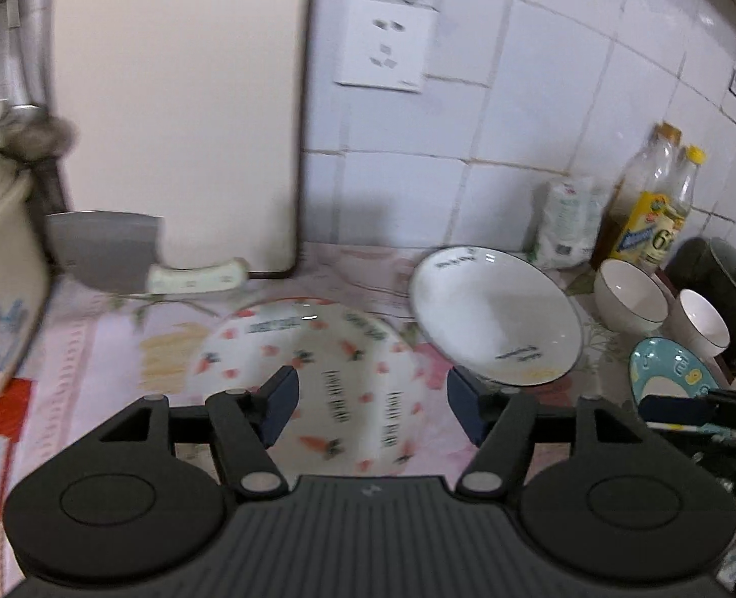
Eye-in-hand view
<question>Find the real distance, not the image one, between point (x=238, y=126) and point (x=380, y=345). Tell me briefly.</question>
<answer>About 10 in, straight-line.</answer>
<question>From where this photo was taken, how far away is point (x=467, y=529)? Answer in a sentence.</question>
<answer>It's about 2 in away.</answer>
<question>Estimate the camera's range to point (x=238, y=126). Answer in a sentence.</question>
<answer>It's roughly 13 in from the lens.</answer>
